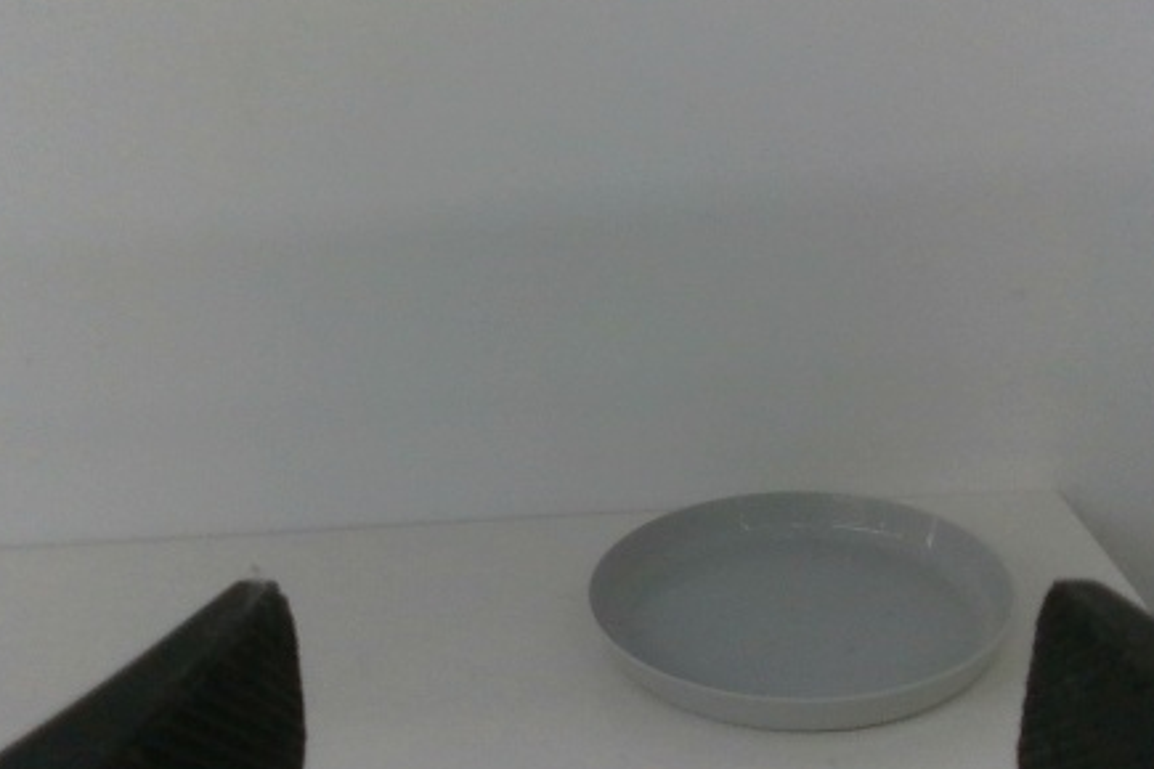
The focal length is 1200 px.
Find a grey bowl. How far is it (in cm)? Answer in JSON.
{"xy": [805, 605], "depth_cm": 56.4}
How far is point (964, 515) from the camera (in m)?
0.642
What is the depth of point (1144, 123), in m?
0.598
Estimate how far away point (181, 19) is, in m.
0.591
